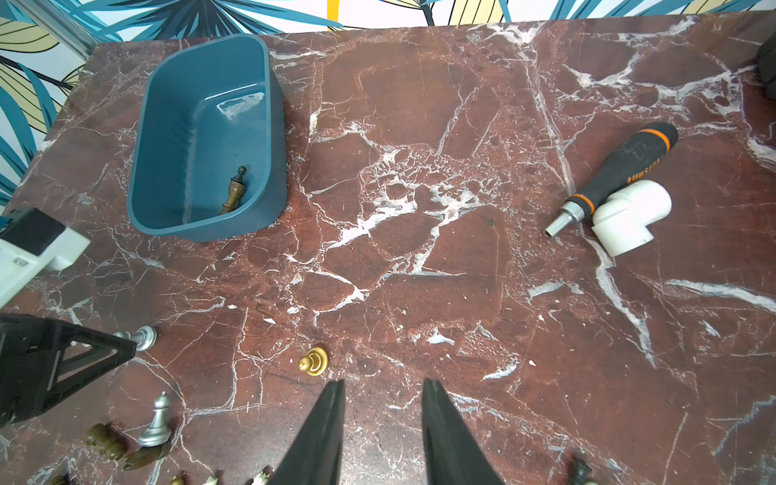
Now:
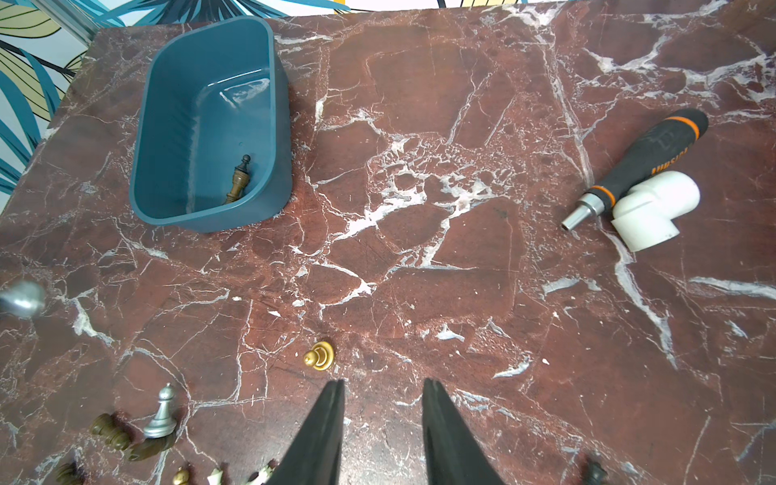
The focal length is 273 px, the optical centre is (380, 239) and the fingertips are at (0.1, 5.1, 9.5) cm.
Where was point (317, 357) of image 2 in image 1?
[312, 362]
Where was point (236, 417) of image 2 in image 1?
[231, 424]
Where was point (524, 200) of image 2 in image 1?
[510, 208]
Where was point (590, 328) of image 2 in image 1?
[573, 330]
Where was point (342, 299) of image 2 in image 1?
[336, 306]
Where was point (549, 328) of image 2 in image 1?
[534, 330]
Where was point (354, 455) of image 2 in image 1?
[348, 459]
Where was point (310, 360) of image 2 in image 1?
[305, 365]
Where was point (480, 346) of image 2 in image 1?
[470, 349]
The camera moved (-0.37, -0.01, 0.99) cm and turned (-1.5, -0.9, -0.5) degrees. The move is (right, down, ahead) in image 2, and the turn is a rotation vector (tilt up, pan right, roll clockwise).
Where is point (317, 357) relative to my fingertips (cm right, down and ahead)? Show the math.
In image 1: (312, 362)
Lens distortion: small
Without the rotation = (312, 362) rotated by (1.5, 0.9, 0.5) degrees = (316, 352)
Parallax in y = 352 - 357 = -5 px, too small to triangulate
Depth by eye: about 24.4 cm
Right of the camera: about -5.6 cm
Down from the camera: about 9.8 cm
Offset = (right, down, depth) - fingertips = (-5.6, 9.8, 24.4) - (0.1, 5.1, 9.5) = (-5.7, 4.7, 14.9) cm
Between the fingers? no
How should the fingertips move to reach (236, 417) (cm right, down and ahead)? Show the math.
In image 1: (231, 424)
Lens distortion: small
Without the rotation = (231, 424) rotated by (1.5, 0.9, 0.5) degrees = (237, 411)
Parallax in y = 411 - 417 = -6 px, too small to triangulate
Depth by eye: about 27.0 cm
Right of the camera: about -14.2 cm
Down from the camera: about 16.5 cm
Offset = (right, down, depth) - fingertips = (-14.2, 16.5, 27.0) - (0.1, 5.1, 9.5) = (-14.3, 11.4, 17.5) cm
Between the fingers? no
